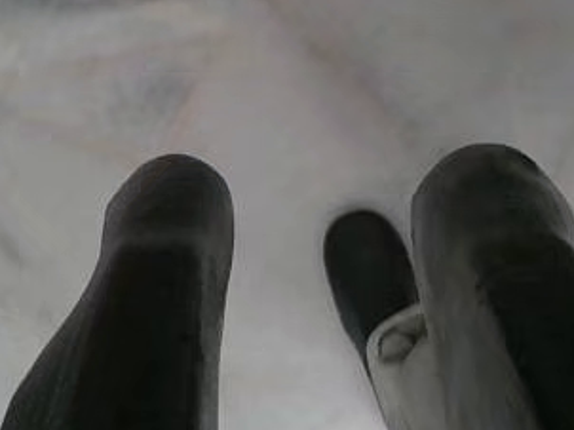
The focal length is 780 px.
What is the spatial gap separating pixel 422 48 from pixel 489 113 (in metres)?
0.073

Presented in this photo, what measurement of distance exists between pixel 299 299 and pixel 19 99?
0.962 feet

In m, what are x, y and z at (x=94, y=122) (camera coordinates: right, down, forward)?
(-0.164, -0.078, 0.643)

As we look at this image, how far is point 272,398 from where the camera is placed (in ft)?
2.121

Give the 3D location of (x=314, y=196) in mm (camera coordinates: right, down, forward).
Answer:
(22, -15, 627)

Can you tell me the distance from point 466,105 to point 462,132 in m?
0.021

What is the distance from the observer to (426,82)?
606 millimetres

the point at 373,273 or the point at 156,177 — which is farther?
the point at 373,273

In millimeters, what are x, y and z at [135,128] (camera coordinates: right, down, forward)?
(-127, -73, 639)

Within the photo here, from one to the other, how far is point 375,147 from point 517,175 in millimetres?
523

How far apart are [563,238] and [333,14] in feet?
1.788

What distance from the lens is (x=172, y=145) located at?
0.637 meters

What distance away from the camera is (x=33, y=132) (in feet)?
2.137

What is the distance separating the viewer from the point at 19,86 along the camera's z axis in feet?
2.130

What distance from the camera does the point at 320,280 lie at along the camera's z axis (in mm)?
633

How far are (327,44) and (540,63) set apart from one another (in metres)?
0.167

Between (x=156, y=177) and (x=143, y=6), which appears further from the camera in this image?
(x=143, y=6)

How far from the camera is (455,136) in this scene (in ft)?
1.995

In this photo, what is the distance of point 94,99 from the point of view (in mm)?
641

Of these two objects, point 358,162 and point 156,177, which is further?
point 358,162

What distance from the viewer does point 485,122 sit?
604mm
